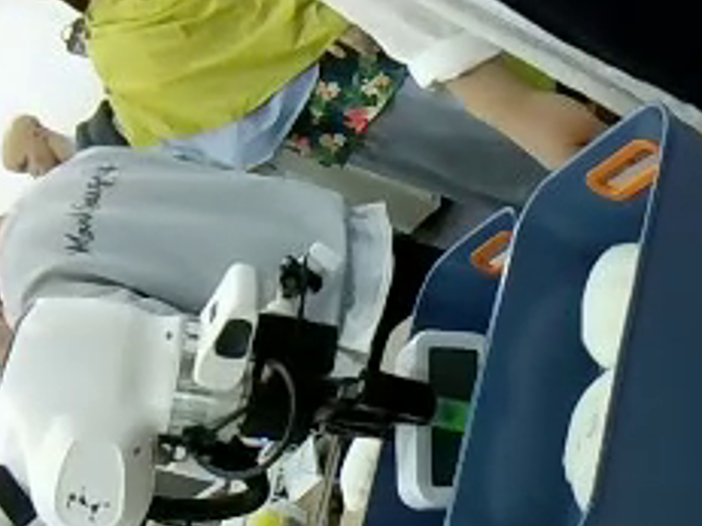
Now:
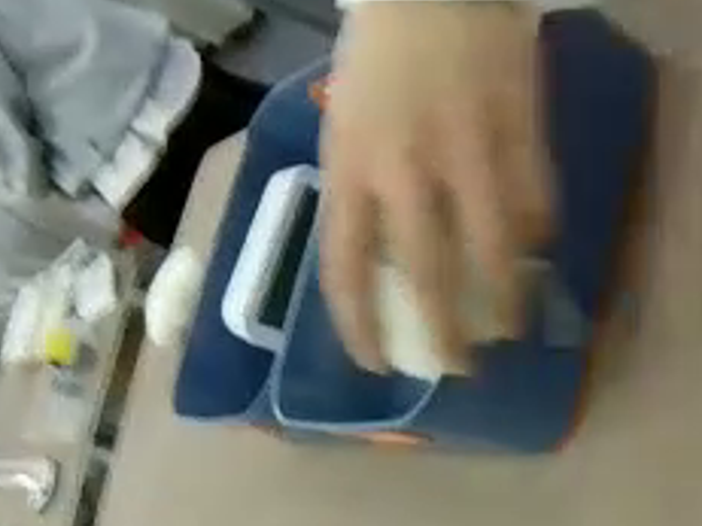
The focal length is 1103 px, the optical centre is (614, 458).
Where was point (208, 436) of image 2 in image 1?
out of view
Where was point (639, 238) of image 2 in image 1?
out of view
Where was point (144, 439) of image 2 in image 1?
out of view
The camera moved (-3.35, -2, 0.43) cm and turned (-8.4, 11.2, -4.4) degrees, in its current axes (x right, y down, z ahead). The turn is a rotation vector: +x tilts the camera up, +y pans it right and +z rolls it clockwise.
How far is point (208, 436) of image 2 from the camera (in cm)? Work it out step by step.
Match in image 1: out of view, so can't triangulate
Estimated depth ≈ 99.3 cm
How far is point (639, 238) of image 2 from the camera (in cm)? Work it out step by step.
Match in image 1: out of view, so can't triangulate
Estimated depth ≈ 60.2 cm
